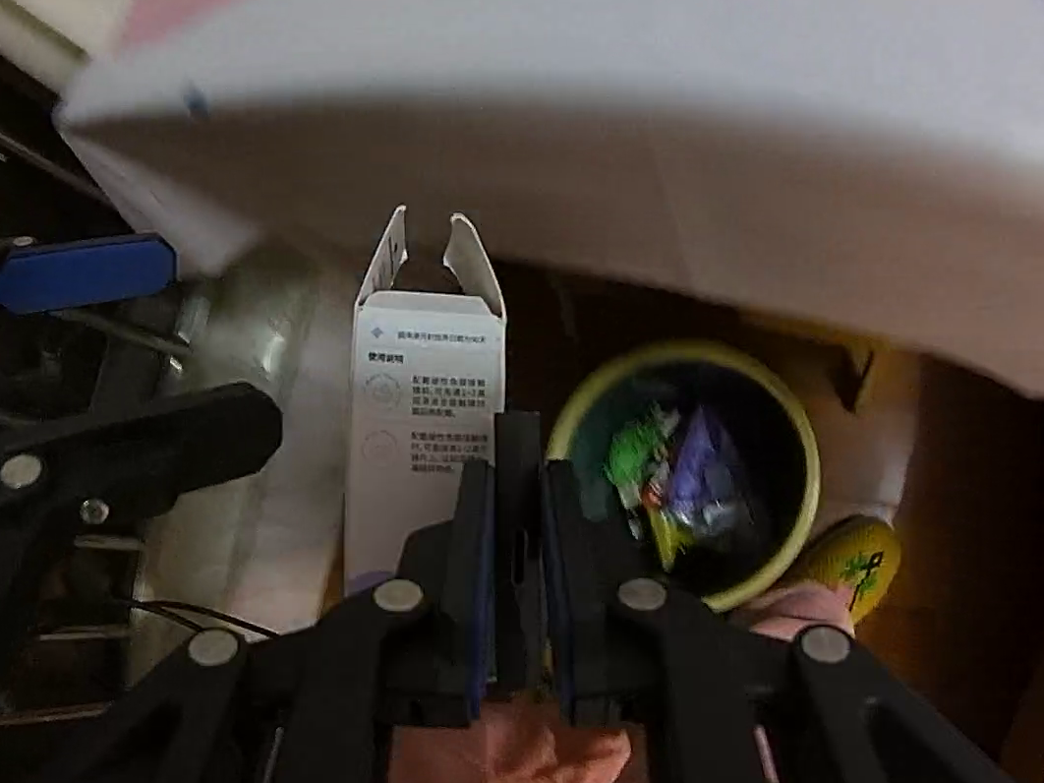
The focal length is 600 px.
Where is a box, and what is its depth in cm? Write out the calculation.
Position in the image: (427, 355)
Edge pixels: (351, 397), (502, 404)
Span in pixels = √((502 − 351)² + (404 − 397)²) = 151 px
True span ≈ 3.2 cm
Distance = focal length × true span ÷ span in pixels = 600 × 3.2 ÷ 151 = 12.7 cm
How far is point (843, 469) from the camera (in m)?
0.648
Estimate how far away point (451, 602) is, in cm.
7.6
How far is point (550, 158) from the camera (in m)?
0.172
